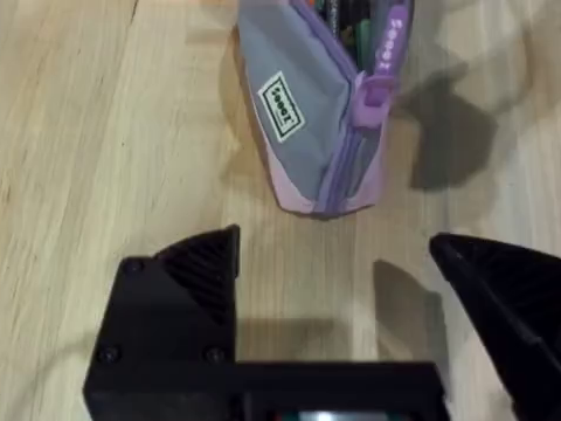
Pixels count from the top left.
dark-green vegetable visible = false
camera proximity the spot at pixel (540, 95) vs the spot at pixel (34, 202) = the spot at pixel (34, 202)
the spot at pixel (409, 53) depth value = 34.8 centimeters
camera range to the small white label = 26.1 centimeters
